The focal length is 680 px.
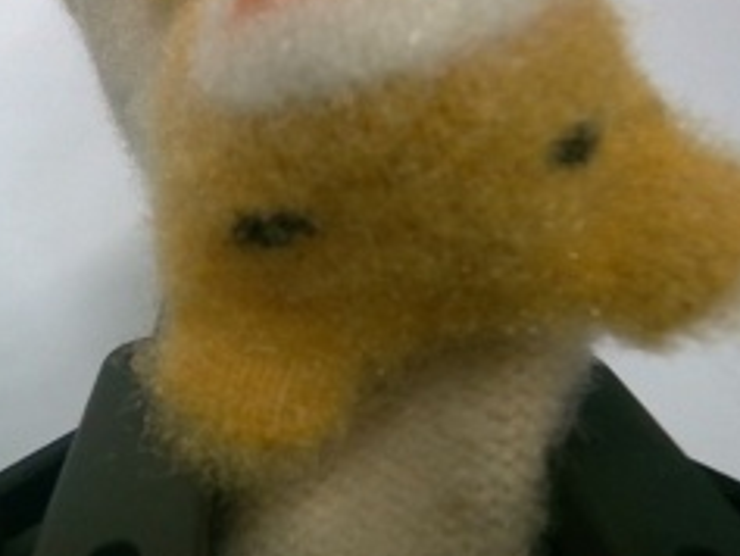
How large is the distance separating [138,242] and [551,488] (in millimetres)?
194

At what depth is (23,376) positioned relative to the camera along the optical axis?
0.682 ft

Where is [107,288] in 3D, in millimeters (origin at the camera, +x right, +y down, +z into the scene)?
(-90, 4, 223)

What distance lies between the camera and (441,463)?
6.6cm

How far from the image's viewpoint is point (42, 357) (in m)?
0.21

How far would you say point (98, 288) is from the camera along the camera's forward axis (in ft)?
0.73

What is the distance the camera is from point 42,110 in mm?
247

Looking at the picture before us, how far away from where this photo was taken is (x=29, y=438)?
20.1 cm

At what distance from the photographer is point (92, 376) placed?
21.1 cm

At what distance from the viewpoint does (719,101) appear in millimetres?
282

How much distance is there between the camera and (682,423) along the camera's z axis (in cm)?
23.1

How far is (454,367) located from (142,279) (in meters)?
0.18

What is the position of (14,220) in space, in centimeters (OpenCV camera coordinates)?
(-12.8, -2.1, 22.9)

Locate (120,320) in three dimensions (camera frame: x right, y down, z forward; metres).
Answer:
(-0.084, 0.014, 0.220)
